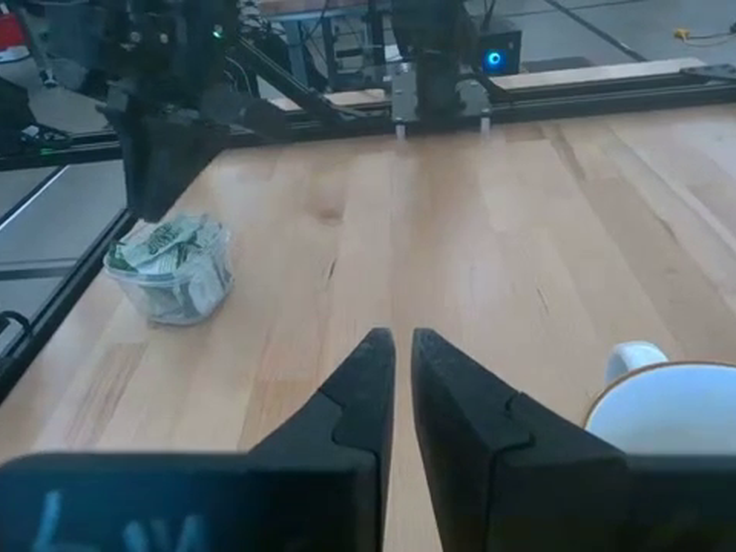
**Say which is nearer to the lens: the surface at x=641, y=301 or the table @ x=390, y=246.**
The surface at x=641, y=301.

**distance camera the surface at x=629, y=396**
16.4 cm.

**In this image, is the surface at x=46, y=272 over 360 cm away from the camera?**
Nope.

